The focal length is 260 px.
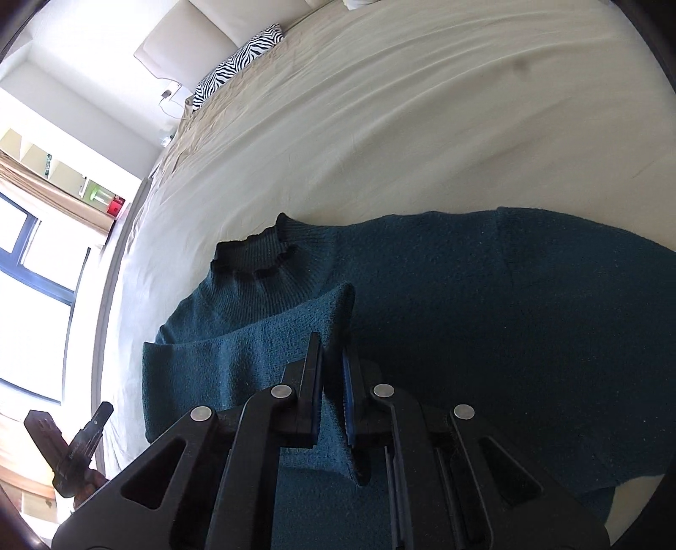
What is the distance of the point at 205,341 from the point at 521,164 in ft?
0.953

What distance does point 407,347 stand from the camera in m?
0.137

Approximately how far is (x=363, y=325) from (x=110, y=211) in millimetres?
2601

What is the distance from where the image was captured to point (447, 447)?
0.062m

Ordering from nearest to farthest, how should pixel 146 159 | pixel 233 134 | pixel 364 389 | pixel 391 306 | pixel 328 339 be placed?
1. pixel 364 389
2. pixel 328 339
3. pixel 391 306
4. pixel 233 134
5. pixel 146 159

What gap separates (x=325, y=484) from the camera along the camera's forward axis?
128mm

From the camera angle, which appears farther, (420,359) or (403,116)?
(403,116)

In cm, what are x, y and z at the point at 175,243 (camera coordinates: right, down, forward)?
(-27.2, -5.4, 39.8)

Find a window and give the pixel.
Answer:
(30,275)

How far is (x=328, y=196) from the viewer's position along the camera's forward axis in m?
0.220

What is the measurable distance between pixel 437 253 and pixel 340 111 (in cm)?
22.5

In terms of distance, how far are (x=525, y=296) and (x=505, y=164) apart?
0.305 ft

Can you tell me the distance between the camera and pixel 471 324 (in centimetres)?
12.2

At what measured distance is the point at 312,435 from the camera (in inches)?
2.66

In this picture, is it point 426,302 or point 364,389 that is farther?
point 426,302

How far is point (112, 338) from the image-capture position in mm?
497

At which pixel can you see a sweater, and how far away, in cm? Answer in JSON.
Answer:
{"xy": [271, 347], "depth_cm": 15.7}

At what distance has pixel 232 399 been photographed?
0.557 feet

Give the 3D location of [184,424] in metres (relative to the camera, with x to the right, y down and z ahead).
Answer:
(-0.044, 0.046, 0.060)
